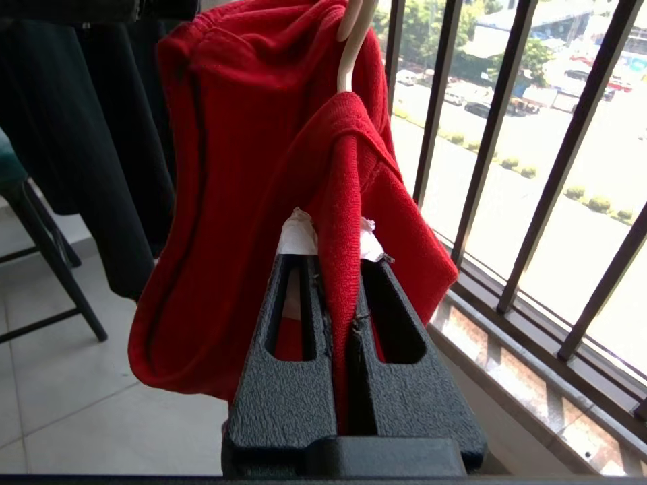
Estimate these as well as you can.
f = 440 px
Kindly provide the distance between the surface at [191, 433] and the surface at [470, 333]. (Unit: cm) It's about 65.9 cm.
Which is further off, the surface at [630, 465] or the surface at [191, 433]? The more distant is the surface at [191, 433].
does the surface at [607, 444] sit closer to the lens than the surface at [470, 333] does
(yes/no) yes
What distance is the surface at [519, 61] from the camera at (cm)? That's 69.0 cm.
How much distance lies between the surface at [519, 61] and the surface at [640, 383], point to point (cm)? ~53.7 cm
